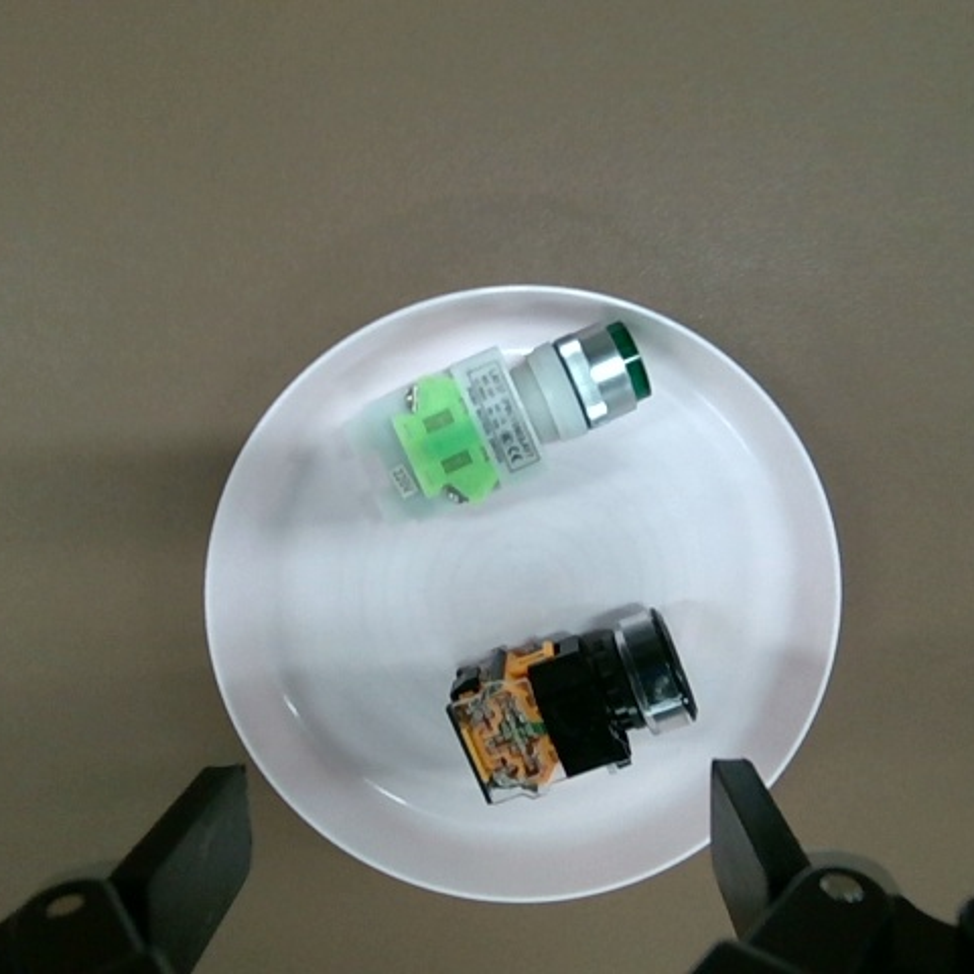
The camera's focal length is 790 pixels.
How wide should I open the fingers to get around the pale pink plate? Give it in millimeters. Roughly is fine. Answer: Approximately 185 millimetres
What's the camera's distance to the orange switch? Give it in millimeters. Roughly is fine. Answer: Approximately 220 millimetres
